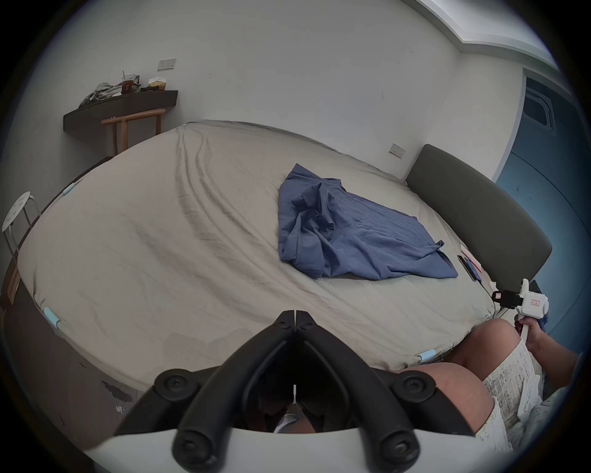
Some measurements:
measured depth of the spot at pixel <343, 269>: 29 cm.
the spot at pixel <277, 89> camera range: 100 cm.
farther from lens, the spot at pixel <389, 217> or the spot at pixel <267, 305>: The spot at pixel <389, 217>.
depth of the spot at pixel <370, 242>: 39 cm.
the spot at pixel <220, 150> distance from lens: 58 cm.
